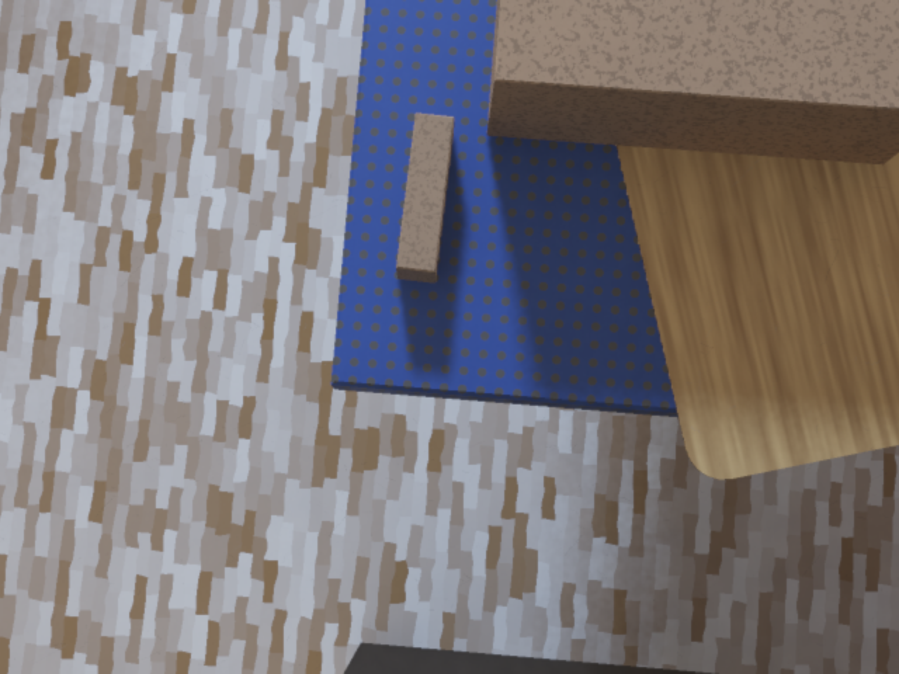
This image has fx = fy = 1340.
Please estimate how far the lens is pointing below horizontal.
83 degrees

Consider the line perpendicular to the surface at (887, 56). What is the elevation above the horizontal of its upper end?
90 degrees

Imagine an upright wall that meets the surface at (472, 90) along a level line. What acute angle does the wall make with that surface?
90 degrees

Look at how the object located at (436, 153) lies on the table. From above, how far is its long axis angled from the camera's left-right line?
83 degrees

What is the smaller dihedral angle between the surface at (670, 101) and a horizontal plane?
90 degrees

